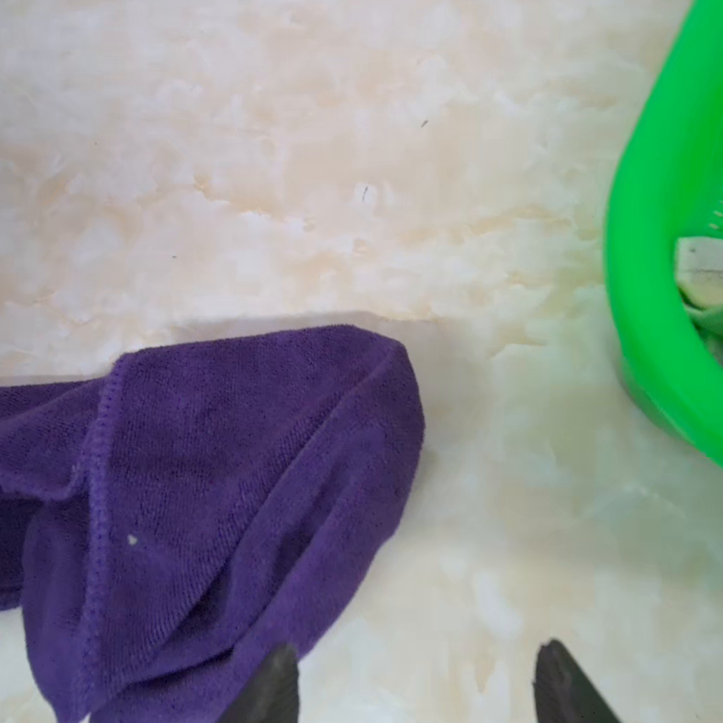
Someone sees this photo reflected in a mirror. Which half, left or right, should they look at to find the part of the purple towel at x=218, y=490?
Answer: right
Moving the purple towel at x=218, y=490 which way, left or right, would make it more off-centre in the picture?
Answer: left
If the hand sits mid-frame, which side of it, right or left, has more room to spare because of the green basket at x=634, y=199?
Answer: left
